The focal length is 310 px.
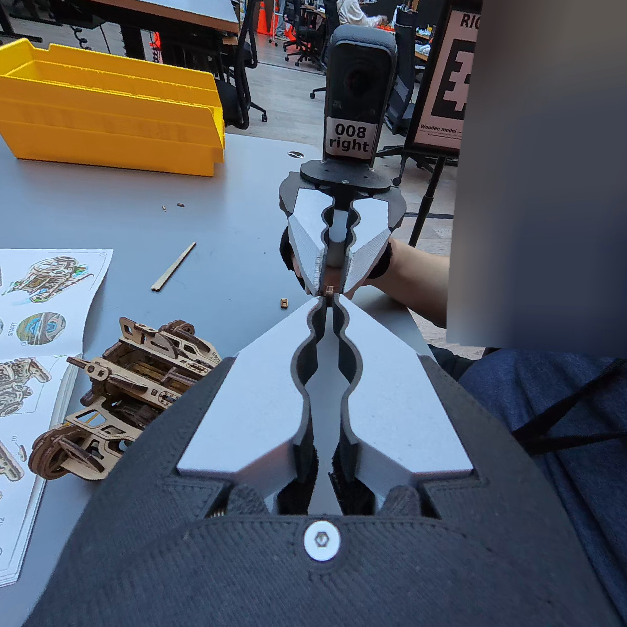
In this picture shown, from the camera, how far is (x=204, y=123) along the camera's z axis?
473mm

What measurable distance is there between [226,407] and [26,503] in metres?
0.211

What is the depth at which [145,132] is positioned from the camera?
47.0cm

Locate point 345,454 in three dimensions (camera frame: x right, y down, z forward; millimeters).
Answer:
(8, 35, 74)

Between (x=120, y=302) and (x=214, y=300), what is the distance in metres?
0.087

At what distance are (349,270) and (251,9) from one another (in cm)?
210.9

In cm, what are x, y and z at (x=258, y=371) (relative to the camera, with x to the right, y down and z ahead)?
(-1.6, 1.7, 9.1)

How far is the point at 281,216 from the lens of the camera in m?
0.485

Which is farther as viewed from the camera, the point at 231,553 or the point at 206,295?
the point at 206,295

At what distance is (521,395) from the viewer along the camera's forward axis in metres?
0.274

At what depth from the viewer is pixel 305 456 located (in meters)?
0.075

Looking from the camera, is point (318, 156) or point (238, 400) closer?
point (238, 400)

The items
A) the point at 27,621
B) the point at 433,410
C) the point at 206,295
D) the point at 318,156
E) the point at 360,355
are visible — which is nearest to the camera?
the point at 27,621

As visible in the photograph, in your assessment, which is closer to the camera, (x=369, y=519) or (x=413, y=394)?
(x=369, y=519)

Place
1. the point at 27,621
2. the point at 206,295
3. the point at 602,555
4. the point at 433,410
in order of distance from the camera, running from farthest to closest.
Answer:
the point at 206,295 > the point at 602,555 > the point at 433,410 > the point at 27,621

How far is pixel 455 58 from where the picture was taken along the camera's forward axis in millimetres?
731

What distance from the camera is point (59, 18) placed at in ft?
4.611

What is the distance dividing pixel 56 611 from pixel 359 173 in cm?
26.7

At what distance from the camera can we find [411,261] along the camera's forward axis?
0.341m

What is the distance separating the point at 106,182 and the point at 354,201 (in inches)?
16.80

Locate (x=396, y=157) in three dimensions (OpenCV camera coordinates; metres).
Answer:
(0.835, -1.547, 3.098)

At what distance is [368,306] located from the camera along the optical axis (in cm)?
36.9

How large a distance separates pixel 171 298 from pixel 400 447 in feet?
1.040
